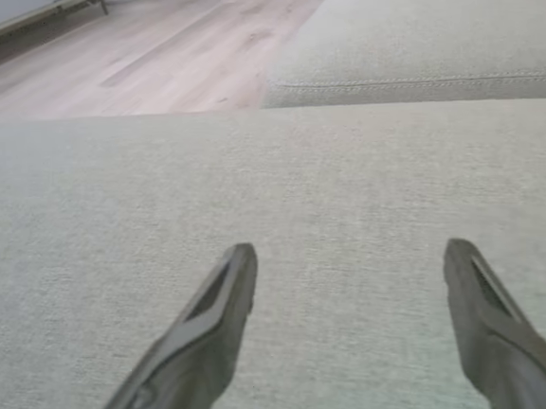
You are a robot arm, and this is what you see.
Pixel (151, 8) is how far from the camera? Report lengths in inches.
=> Around 112.5 in.
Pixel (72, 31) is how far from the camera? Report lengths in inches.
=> Around 105.4 in.
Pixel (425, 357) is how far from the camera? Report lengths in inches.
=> Around 6.3 in.
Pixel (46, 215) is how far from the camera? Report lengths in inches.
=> Around 11.8 in.
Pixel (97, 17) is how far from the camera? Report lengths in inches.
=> Around 115.7 in.
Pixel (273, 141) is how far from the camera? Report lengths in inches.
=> Around 13.0 in.
